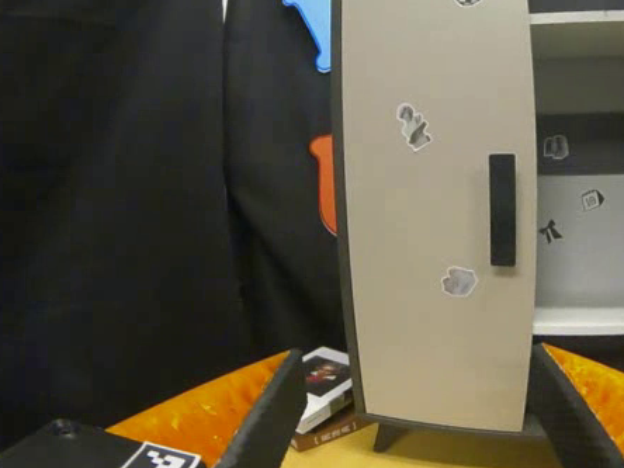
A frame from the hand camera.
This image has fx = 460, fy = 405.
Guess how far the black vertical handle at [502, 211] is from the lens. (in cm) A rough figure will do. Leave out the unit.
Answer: 45
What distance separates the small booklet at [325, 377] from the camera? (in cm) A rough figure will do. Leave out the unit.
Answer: 82
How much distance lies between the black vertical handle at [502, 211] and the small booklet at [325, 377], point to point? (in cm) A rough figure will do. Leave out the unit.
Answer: 53
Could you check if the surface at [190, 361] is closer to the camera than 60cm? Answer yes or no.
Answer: no
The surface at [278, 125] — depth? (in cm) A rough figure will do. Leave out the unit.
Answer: 112
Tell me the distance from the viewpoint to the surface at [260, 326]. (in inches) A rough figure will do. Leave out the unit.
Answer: 51
